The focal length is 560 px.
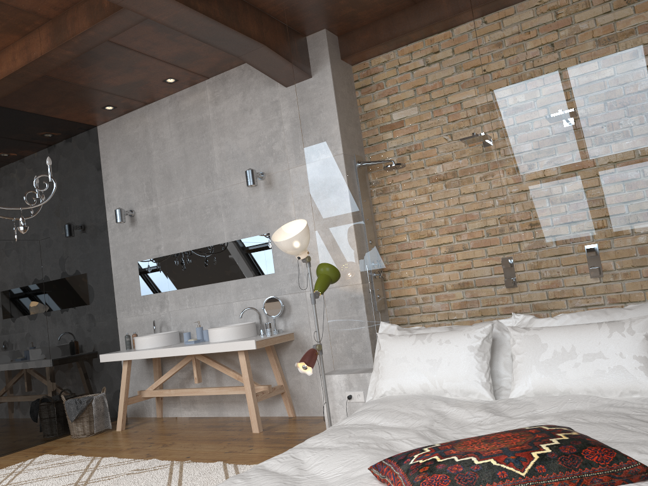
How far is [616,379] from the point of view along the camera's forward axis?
2601 mm

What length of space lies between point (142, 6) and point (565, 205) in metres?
2.94

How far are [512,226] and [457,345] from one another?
0.89 meters

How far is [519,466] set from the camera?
5.26ft

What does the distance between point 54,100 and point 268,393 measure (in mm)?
3631

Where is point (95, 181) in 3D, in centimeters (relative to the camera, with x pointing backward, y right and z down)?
(-644, -262, -70)

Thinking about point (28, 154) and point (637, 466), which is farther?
point (28, 154)

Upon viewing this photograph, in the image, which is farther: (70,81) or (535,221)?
(70,81)

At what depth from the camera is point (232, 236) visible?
5486 mm

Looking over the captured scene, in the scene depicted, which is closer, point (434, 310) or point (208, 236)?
point (434, 310)

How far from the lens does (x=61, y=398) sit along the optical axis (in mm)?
5661

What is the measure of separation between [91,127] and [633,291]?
5792 mm

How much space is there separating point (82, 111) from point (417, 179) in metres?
4.06

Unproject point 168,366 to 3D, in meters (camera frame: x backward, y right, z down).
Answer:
(-5.94, -1.65, 1.30)

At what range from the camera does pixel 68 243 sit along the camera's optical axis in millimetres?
6019

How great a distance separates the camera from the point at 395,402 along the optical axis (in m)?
2.99

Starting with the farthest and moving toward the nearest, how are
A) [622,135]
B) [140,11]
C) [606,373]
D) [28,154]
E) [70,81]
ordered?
1. [28,154]
2. [70,81]
3. [140,11]
4. [622,135]
5. [606,373]

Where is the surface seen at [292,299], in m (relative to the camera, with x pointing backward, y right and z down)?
(-5.11, -0.29, 0.52)

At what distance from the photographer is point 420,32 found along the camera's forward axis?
3.80 metres

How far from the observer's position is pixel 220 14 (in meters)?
4.02

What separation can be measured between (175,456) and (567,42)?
3.91 m

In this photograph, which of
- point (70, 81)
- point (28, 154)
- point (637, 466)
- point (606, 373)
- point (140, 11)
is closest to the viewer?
point (637, 466)

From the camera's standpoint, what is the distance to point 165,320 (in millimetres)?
5966
